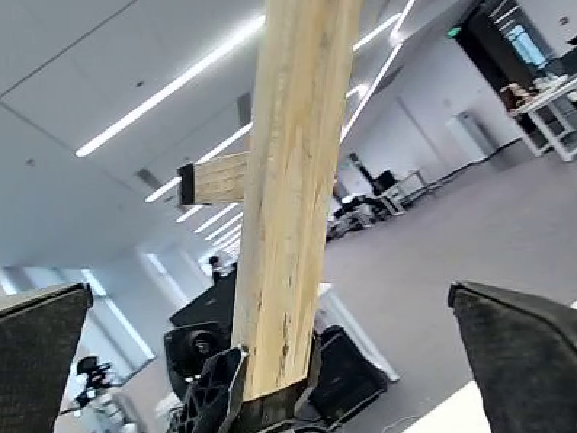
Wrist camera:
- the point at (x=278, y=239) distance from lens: 9 in
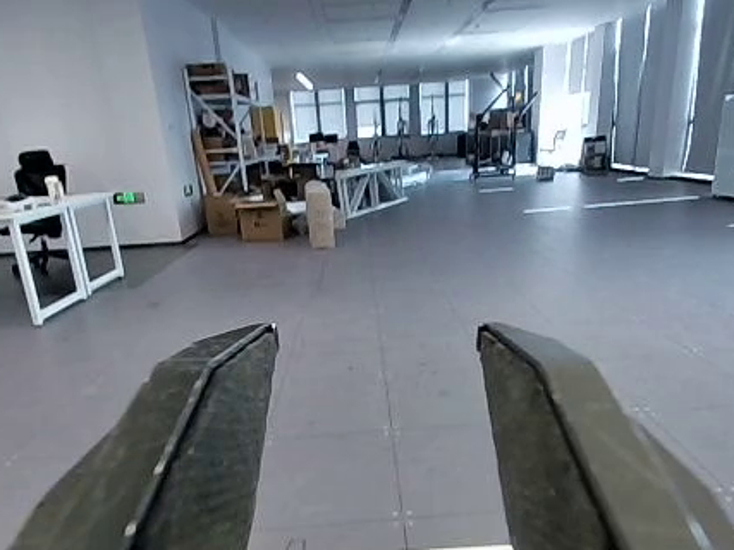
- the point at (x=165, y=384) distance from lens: 3 in
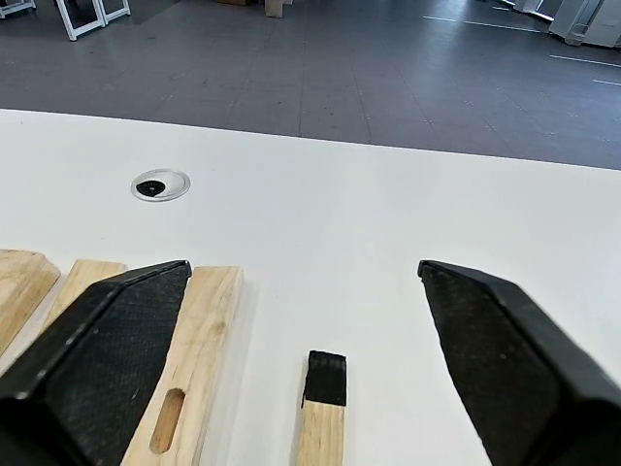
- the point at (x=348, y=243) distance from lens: 11 in
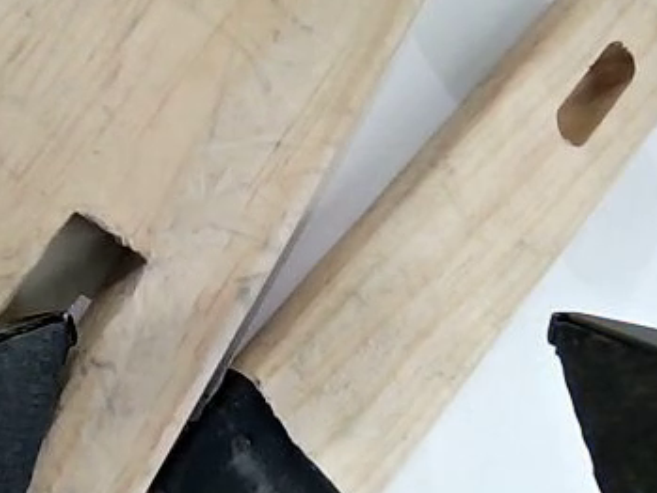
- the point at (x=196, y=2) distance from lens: 4 in
